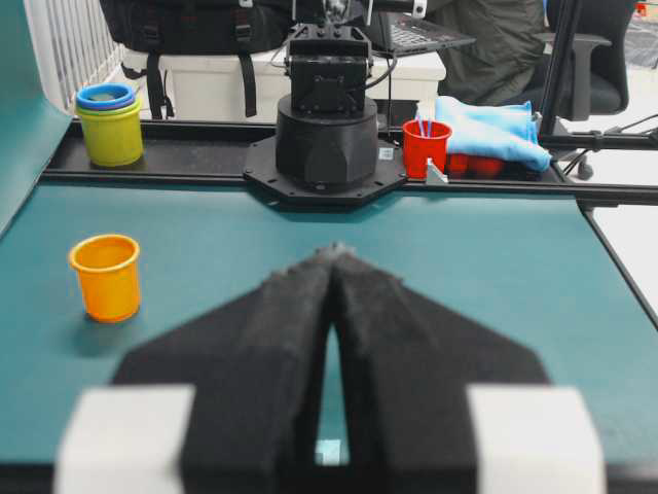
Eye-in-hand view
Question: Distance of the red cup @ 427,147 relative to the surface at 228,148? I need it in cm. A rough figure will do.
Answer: 29 cm

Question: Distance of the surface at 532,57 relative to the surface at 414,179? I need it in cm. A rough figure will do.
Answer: 141 cm

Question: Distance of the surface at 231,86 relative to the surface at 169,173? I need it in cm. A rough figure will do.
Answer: 67 cm

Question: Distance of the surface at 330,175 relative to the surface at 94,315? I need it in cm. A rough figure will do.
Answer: 32 cm

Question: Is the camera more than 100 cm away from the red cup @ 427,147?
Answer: No

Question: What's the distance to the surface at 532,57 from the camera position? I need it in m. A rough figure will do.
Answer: 2.05 m

